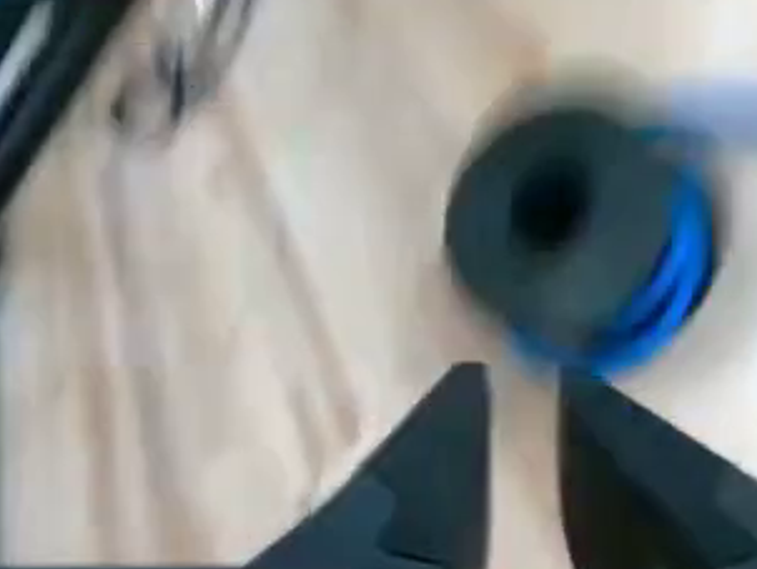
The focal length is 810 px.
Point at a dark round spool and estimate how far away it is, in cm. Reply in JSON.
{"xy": [562, 204], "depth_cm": 21.0}
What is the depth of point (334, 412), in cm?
29.2
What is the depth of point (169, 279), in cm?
40.7
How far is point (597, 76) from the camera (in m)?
0.250
